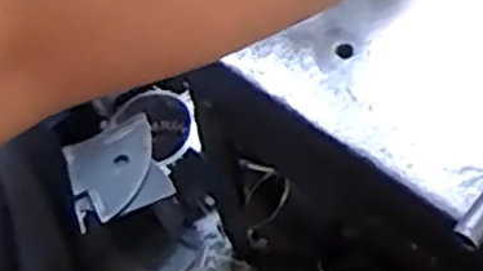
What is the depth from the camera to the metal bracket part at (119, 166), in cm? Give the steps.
Edge pixels: (75, 209), (167, 171)
Actual span across the line of sight ~ 10.6 cm
Apparent span = sqrt((167 - 75)**2 + (209 - 171)**2) = 100 px
Focal length ~ 850 px
Distance = focal length * actual span / apparent span = 850 * 10.6 / 100 = 90.1 cm
